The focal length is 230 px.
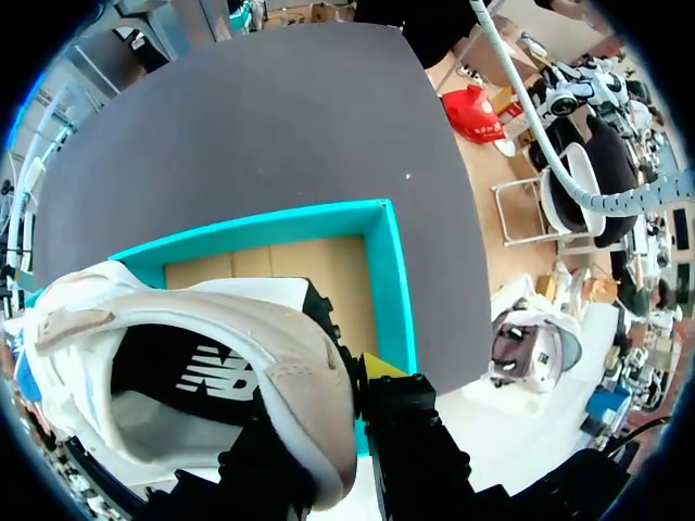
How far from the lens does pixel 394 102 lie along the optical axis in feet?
1.245

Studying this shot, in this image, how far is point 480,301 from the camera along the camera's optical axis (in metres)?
0.384

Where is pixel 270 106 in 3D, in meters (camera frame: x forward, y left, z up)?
(0.352, 0.145, 0.310)

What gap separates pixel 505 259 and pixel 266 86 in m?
1.538

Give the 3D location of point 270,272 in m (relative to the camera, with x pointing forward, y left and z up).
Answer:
(0.338, 0.113, -0.011)

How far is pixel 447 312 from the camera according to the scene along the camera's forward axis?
37.5 centimetres

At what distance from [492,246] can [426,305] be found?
1.177 m

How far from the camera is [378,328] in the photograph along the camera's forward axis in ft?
1.147

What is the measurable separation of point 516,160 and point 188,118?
193.5cm

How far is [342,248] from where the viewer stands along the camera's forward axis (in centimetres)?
35.1

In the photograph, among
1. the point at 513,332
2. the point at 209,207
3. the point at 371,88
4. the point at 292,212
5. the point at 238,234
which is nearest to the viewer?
the point at 292,212

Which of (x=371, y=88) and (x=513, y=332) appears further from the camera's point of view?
(x=513, y=332)

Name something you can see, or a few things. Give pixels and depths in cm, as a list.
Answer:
- brown cardboard floor (270,267): 33.8 cm

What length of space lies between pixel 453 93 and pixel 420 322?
1.587 m

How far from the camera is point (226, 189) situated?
33.9 cm

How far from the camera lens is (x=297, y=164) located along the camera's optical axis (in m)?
0.354

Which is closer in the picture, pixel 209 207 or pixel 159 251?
pixel 159 251

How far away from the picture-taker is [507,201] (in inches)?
49.36
